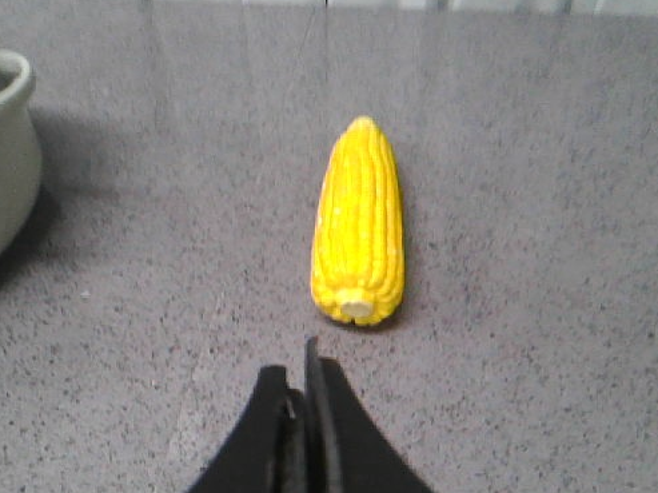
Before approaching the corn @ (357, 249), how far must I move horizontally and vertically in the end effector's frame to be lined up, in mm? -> Move the gripper 32 mm right and 60 mm down.
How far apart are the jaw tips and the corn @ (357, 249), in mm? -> About 238 mm straight-line.
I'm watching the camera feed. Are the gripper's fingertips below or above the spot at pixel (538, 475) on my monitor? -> The gripper's fingertips appear above the spot at pixel (538, 475) in the frame.
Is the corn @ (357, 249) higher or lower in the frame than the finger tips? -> The corn @ (357, 249) is higher in the frame.
